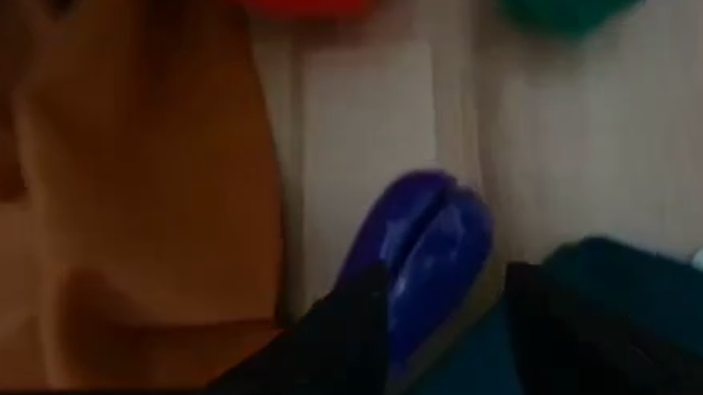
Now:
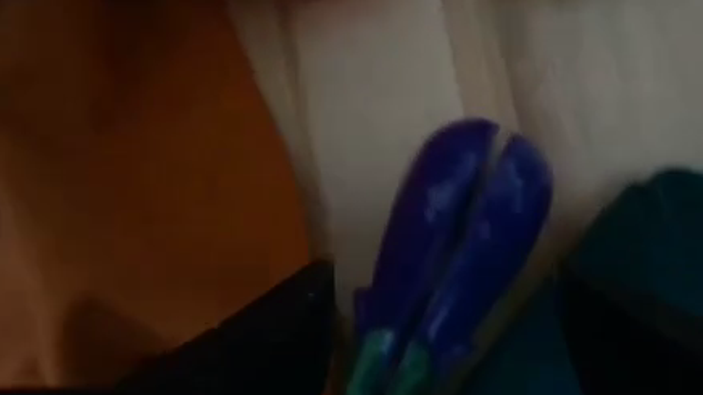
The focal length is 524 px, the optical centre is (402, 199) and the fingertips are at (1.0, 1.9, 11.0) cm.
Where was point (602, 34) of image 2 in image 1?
[563, 114]
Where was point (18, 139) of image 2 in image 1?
[59, 132]
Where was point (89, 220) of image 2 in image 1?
[104, 205]
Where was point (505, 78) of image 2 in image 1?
[475, 138]
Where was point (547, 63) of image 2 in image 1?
[513, 131]
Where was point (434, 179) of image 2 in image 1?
[392, 216]
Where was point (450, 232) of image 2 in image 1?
[398, 258]
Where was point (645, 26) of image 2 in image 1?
[601, 113]
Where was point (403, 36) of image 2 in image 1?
[395, 91]
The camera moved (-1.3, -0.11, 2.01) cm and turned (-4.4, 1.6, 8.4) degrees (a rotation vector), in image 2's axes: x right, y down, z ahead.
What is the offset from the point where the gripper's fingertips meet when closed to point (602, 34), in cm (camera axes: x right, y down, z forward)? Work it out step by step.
Match in image 1: (563, 114)
Lens distortion: small
With the camera's turn undone = (563, 114) rotated by (4.4, -1.6, -8.4) degrees = (533, 51)
Disparity in x = 533 − 602 = -69 px
Pixels from centre = 533 − 402 = 131 px
Depth = (focal length × move right − pixels from centre × move ahead) ÷ disparity = (524 × (-1.3) − 131 × 2.01) ÷ (-69) = (-681.2 − 263.31) ÷ (-69) = -944.51 ÷ (-69) = 13.7 cm
Right of the camera = (x − centre x) × depth ÷ focal length = (602 − 402) × 13.7 ÷ 524 = 5.2 cm
Down from the camera = (y − centre y) × depth ÷ focal length = (34 − 199) × 13.7 ÷ 524 = -4.3 cm
Offset = (right, down, depth) − fingertips = (5.2, -4.3, 13.7) − (1.0, 1.9, 11.0) = (4.2, -6.2, 2.7) cm
If I closed now, would that point be between the fingertips? no
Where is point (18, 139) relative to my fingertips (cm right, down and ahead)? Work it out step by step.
Match in image 1: (59, 132)
Lens distortion: small
With the camera's turn undone = (59, 132) rotated by (4.4, -1.6, -8.4) degrees = (25, 143)
Disparity in x = 25 − 18 = 7 px, too small to triangulate
Estimated depth ≈ 11.1 cm
Right of the camera = (x − centre x) × depth ÷ focal length = (18 − 402) × 11.1 ÷ 524 = -8.1 cm
Down from the camera = (y − centre y) × depth ÷ focal length = (139 − 199) × 11.1 ÷ 524 = -1.3 cm
Offset = (right, down, depth) − fingertips = (-8.1, -1.3, 11.1) − (1.0, 1.9, 11.0) = (-9.1, -3.2, 0.1) cm
If I closed now, would that point be between the fingertips? no
